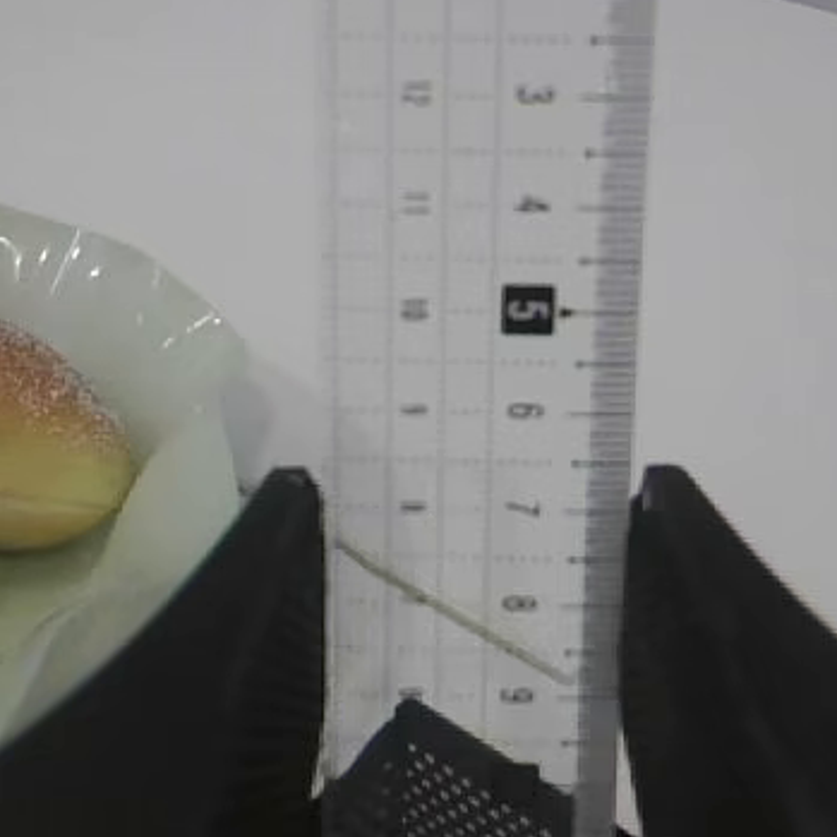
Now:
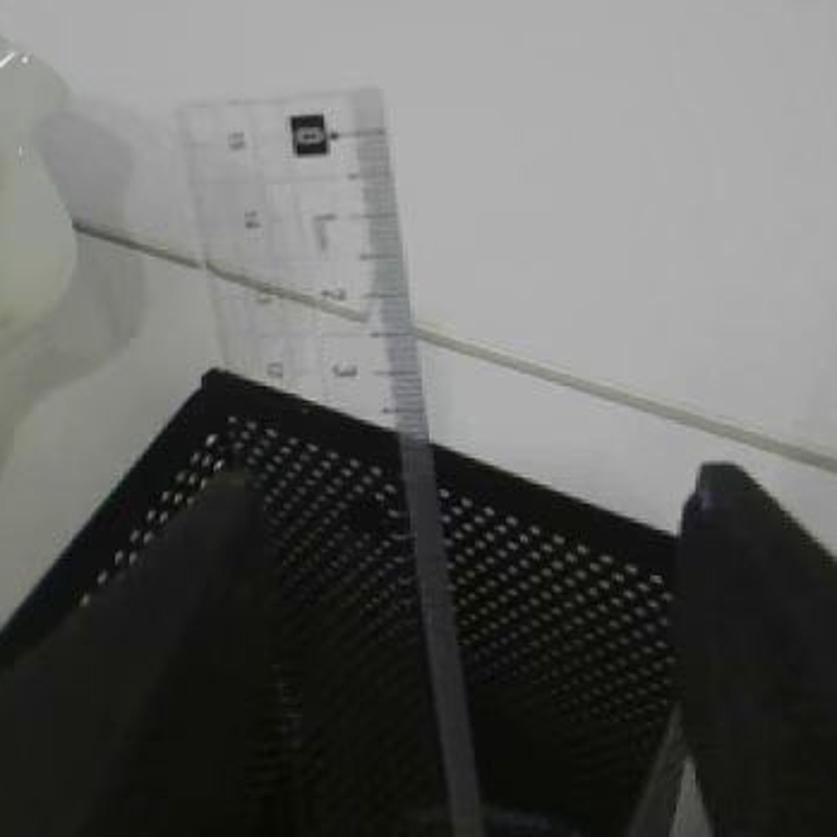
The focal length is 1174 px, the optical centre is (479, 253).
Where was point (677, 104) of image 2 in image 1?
[792, 466]
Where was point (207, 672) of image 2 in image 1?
on the gripper
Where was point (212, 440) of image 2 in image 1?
[388, 766]
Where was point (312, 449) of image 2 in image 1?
[483, 795]
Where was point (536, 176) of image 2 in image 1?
hidden
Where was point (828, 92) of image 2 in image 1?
out of view
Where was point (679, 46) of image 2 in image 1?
[798, 408]
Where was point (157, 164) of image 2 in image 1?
[294, 426]
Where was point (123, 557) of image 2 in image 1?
on the gripper
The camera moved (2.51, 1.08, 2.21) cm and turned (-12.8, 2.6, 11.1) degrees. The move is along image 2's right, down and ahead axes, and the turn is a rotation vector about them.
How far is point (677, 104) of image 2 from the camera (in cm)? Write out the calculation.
Match in image 1: (792, 466)
Lens distortion: small
With the camera's turn undone = (792, 466) rotated by (12.8, -2.6, -11.1) degrees = (742, 144)
Disparity in x = 742 - 677 = 65 px
Pixels from centre = 742 - 479 = 263 px
Depth = (focal length * move right - pixels from centre * move ahead) / disparity = (1174 * 2.51 - 263 * 2.21) / 65 = (2946.74 - 581.23) / 65 = 2365.51 / 65 = 36.4 cm
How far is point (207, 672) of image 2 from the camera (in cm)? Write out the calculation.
Match in image 1: it moves with the camera, so can't triangulate
Depth ~ 9.5 cm
